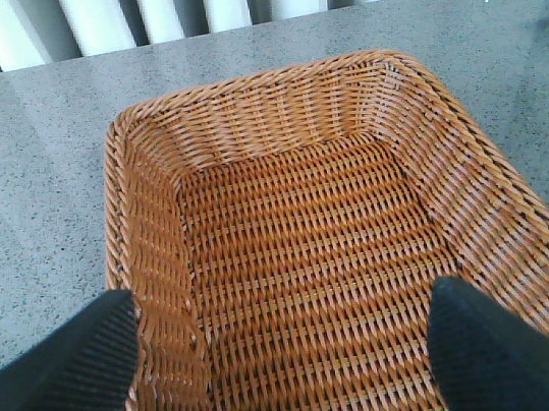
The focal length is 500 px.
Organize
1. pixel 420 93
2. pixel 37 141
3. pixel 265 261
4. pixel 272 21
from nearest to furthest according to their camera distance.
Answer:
pixel 265 261, pixel 420 93, pixel 37 141, pixel 272 21

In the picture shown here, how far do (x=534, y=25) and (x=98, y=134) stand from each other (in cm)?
46.5

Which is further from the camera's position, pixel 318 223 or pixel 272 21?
pixel 272 21

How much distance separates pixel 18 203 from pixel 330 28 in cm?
36.7

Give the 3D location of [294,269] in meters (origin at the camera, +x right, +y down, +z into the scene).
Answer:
(0.014, 0.043, 0.339)

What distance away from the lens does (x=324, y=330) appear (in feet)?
1.004

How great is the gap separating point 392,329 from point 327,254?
2.66 inches

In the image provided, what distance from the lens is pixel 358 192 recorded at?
1.228ft

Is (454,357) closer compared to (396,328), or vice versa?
(454,357)

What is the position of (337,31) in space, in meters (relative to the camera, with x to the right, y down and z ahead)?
(0.072, -0.199, 0.560)

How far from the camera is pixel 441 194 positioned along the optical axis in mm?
344

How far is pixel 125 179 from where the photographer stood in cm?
33.4

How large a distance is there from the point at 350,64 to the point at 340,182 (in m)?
0.097

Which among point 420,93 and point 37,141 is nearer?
point 420,93

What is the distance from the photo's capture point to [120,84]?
0.526 meters

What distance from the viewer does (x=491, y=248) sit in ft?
0.988

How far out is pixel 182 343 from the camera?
291 millimetres

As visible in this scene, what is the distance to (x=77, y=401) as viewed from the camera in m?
0.084

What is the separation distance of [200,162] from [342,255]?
145mm

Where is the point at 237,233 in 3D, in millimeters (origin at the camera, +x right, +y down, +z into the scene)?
(-26, 20, 361)

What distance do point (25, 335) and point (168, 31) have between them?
1.201 ft

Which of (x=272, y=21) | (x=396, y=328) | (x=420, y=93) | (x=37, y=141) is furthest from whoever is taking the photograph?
(x=272, y=21)

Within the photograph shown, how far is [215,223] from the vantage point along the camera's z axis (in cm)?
36.8
